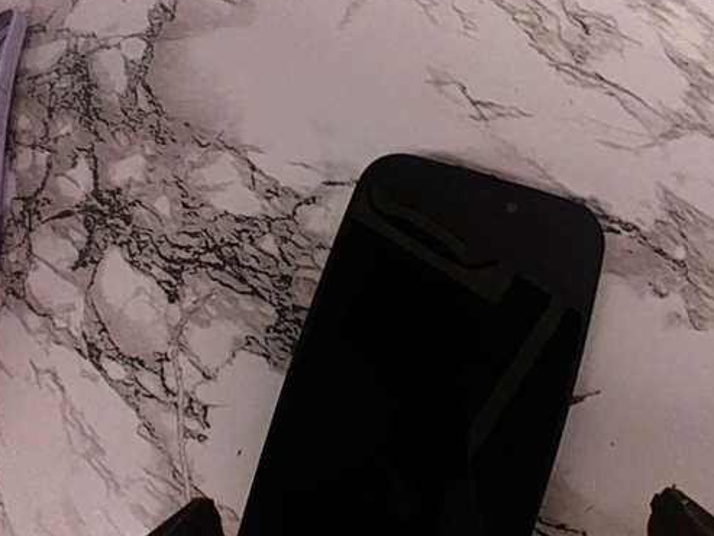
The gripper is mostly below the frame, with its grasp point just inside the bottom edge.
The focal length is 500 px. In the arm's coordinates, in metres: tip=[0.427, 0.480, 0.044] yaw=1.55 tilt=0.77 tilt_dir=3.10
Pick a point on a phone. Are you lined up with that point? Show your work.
Phone: pixel (430, 399)
Going straight down, the gripper lands at: (435, 516)
Offset right in the picture ≈ -0.002 m
Offset up in the picture ≈ 0.029 m
Picture right, in the arm's axes = (cos(yaw), sin(yaw)) = (cos(1.55), sin(1.55)) = (0.021, 1.000)
Picture up, in the arm's axes = (-sin(yaw), cos(yaw)) = (-1.000, 0.021)
Move = offset right · picture right + offset up · picture up = -0.002 · (0.021, 1.000) + 0.029 · (-1.000, 0.021) = (-0.029, -0.001) m
Target = tip + move = (0.427, 0.480) + (-0.029, -0.001) = (0.398, 0.479) m
Length of the move = √((-0.029)² + (-0.001)²) = 0.029 m
Lined up (within 0.02 m)? 0.029 ≥ 0.02, so no
